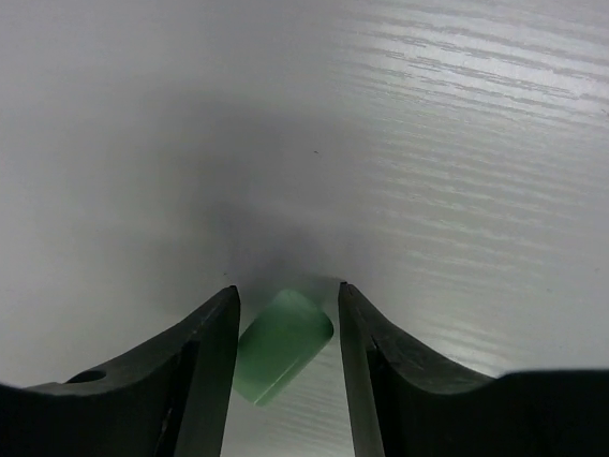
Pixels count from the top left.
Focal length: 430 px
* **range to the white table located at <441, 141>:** 5.4 inches
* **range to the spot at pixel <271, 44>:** 5.2 inches
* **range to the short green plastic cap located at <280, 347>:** 5.5 inches
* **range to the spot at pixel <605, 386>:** 1.3 inches
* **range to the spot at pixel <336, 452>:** 6.6 inches
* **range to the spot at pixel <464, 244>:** 5.6 inches
